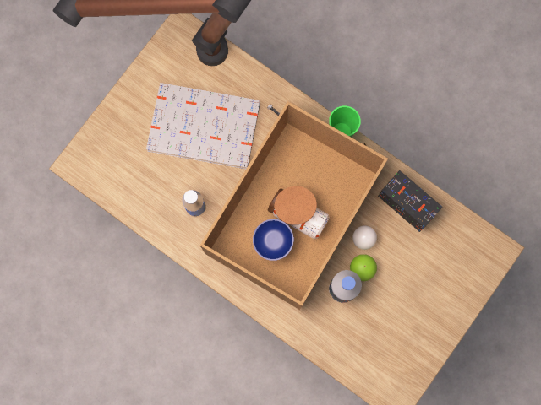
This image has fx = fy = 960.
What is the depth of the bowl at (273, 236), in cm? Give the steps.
Actual span: about 9.3 cm
Opposite edges: (273, 219), (273, 260)
Span in pixels = 260 - 219 = 41 px
Distance = focal length * actual span / span in pixels = 960 * 9.3 / 41 = 217.8 cm
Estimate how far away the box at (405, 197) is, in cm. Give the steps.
Actual span: about 13.2 cm
Opposite edges: (388, 182), (431, 220)
Span in pixels = sqrt((431 - 388)^2 + (220 - 182)^2) = 57 px
Distance = focal length * actual span / span in pixels = 960 * 13.2 / 57 = 222.3 cm
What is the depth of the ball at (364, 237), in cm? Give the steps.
Actual span: about 5.5 cm
Opposite edges: (356, 246), (373, 229)
Span in pixels = sqrt((373 - 356)^2 + (246 - 229)^2) = 24 px
Distance = focal length * actual span / span in pixels = 960 * 5.5 / 24 = 220.0 cm
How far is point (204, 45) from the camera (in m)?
2.21
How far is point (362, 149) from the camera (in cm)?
215.7
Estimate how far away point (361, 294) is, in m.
2.25
